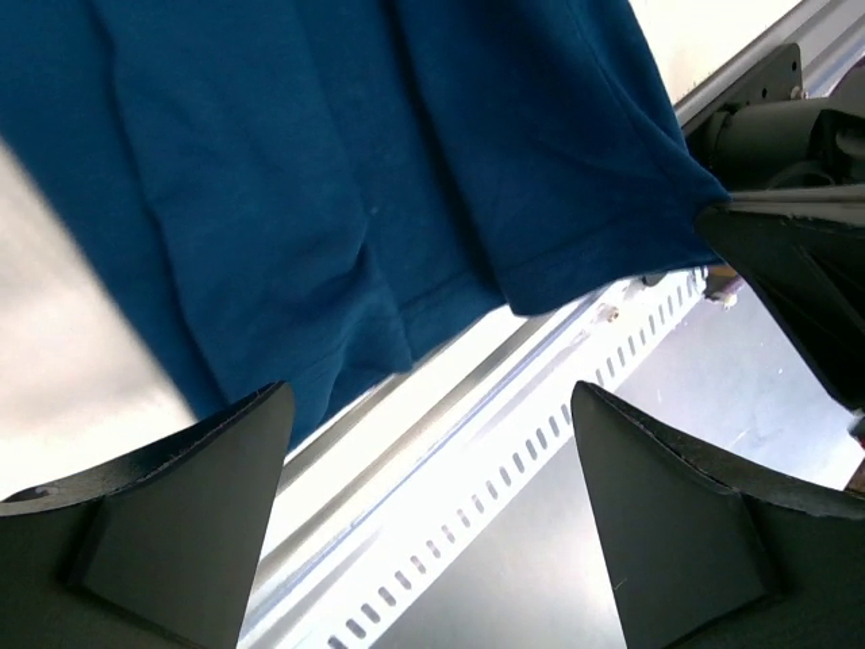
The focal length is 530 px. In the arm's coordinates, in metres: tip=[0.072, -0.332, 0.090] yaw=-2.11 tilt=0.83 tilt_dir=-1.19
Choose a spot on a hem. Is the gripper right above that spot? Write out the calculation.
Hem: at (388, 368)
Going straight down, the gripper lands at: (345, 346)
Gap right in the picture ≈ 0.023 m
Gap up in the picture ≈ -0.015 m
Picture right, in the arm's axes = (cos(yaw), sin(yaw)) = (cos(-2.11), sin(-2.11)) = (-0.513, -0.858)
Picture up, in the arm's axes = (-sin(yaw), cos(yaw)) = (0.858, -0.513)
Move = gap right × picture right + gap up × picture up = 0.023 × (-0.513, -0.858) + (-0.015) × (0.858, -0.513) = (-0.025, -0.012) m
Target = tip + move = (0.072, -0.332) + (-0.025, -0.012) = (0.047, -0.344) m
Distance to move = √((-0.025)² + (-0.012)²) = 0.028 m
Lined up (within 0.02 m)? 0.028 ≥ 0.02, so no
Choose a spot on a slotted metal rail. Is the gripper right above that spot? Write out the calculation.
Slotted metal rail: at (445, 460)
Going straight down, the gripper lands at: (345, 346)
Gap right in the picture ≈ 0.062 m
Gap up in the picture ≈ -0.076 m
Picture right, in the arm's axes = (cos(yaw), sin(yaw)) = (cos(-2.11), sin(-2.11)) = (-0.513, -0.858)
Picture up, in the arm's axes = (-sin(yaw), cos(yaw)) = (0.858, -0.513)
Move = gap right × picture right + gap up × picture up = 0.062 × (-0.513, -0.858) + (-0.076) × (0.858, -0.513) = (-0.097, -0.014) m
Target = tip + move = (0.072, -0.332) + (-0.097, -0.014) = (-0.025, -0.346) m
Distance to move = √((-0.097)² + (-0.014)²) = 0.098 m
Lined up (within 0.02 m)? 0.098 ≥ 0.02, so no
